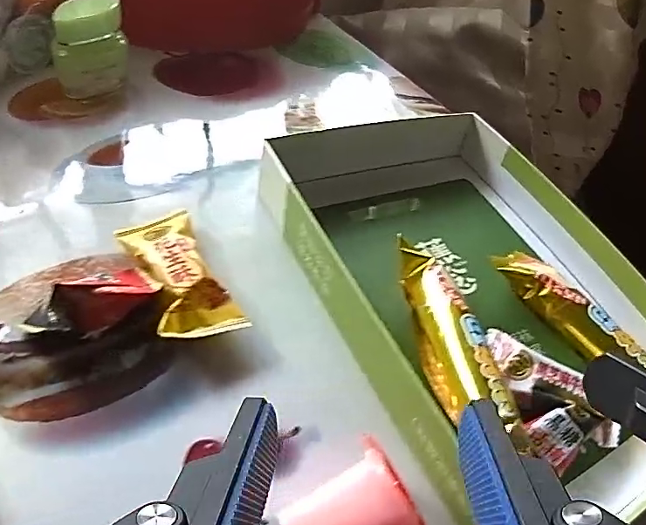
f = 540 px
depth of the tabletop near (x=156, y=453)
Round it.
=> Around 0.19 m.
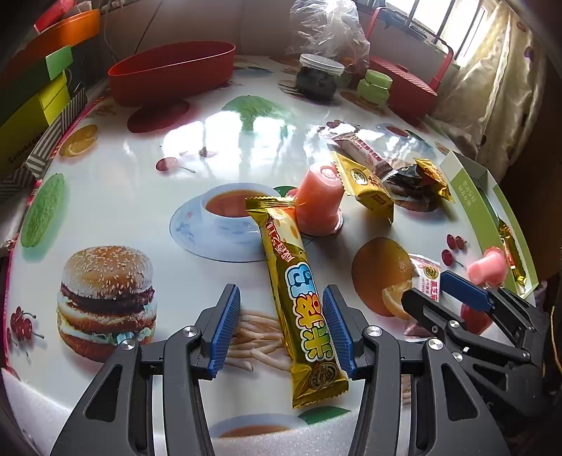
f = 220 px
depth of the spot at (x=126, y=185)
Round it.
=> Around 0.15 m.
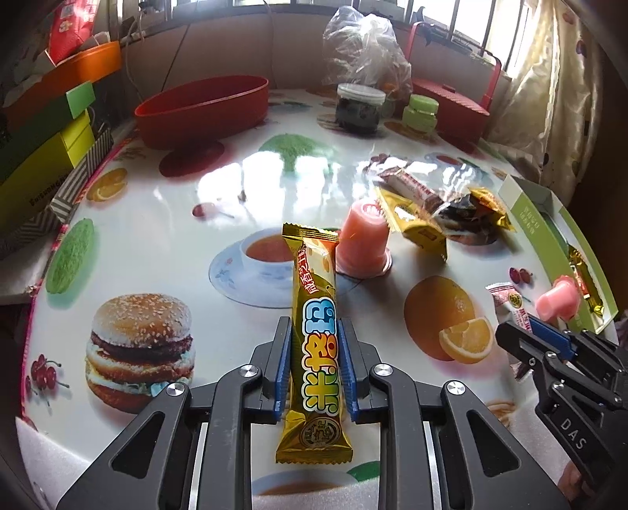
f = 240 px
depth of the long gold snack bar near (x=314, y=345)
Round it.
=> Around 0.10 m.
